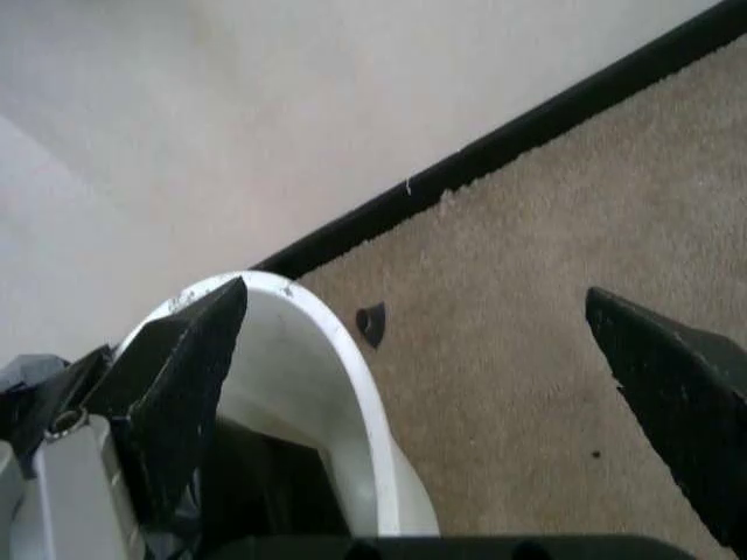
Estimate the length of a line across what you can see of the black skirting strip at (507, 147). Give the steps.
Physical size ≈ 4.4 cm
Edges: (497, 129), (514, 159)
Apparent size = √((514 − 497)² + (159 − 129)²) = 34 px
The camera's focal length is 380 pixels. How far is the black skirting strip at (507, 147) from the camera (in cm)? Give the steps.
Distance from the camera = focal length × physical size ÷ apparent size = 380 × 4.4 ÷ 34 = 49.2 cm
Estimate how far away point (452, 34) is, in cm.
40.9
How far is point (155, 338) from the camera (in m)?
0.085
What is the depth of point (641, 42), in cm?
46.6
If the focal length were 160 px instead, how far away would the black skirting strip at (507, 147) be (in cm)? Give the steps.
Distance from the camera = focal length × physical size ÷ apparent size = 160 × 4.4 ÷ 34 = 20.7 cm
